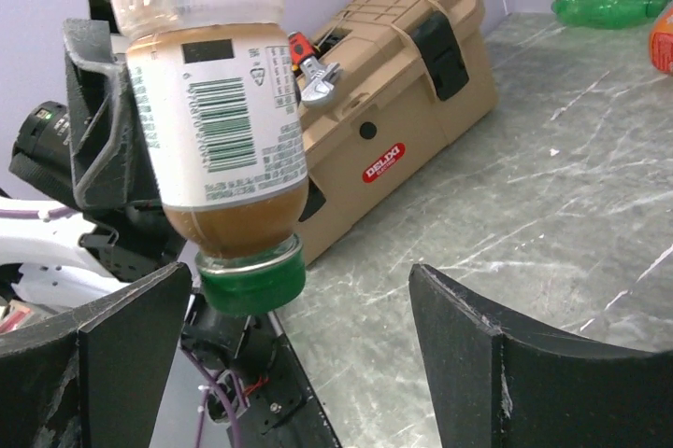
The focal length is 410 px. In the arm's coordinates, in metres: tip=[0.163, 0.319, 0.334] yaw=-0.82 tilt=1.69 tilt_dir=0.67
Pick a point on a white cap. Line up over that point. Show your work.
White cap: pixel (150, 21)
Spot straight below the gripper: (300, 272)
Offset right in the image ≈ 0.011 m (as if seen from straight overhead; perspective puts the point's pixel left of the landing spot)
Offset up in the image ≈ 0.020 m
Image right, in the arm's axes = (cos(yaw), sin(yaw)) = (cos(-0.82), sin(-0.82)) = (0.682, -0.731)
Image up, in the arm's axes = (-sin(yaw), cos(yaw)) = (0.731, 0.682)
Move = offset right * image right + offset up * image up = 0.011 * (0.682, -0.731) + 0.020 * (0.731, 0.682) = (0.022, 0.006) m
Goal = tip + move = (0.163, 0.319) + (0.022, 0.006) = (0.185, 0.325) m
Length of the move = sqrt(0.022^2 + 0.006^2) = 0.023 m
Lined up to begin with (within 0.02 m)? 0.023 >= 0.02, so no
